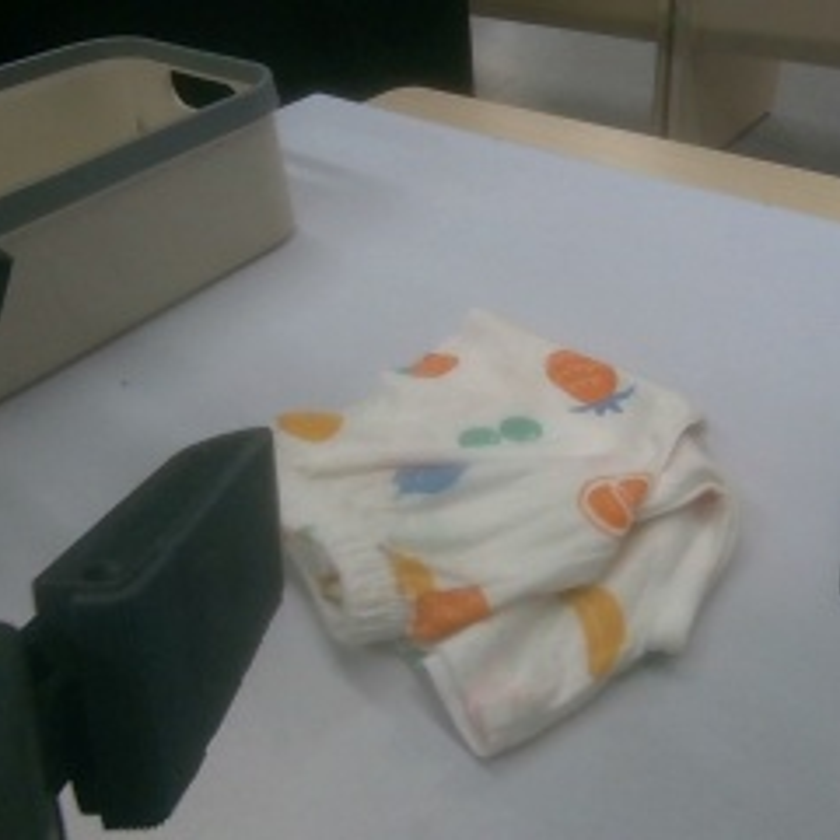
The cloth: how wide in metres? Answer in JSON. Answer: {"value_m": 0.14}
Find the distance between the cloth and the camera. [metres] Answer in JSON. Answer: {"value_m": 0.24}
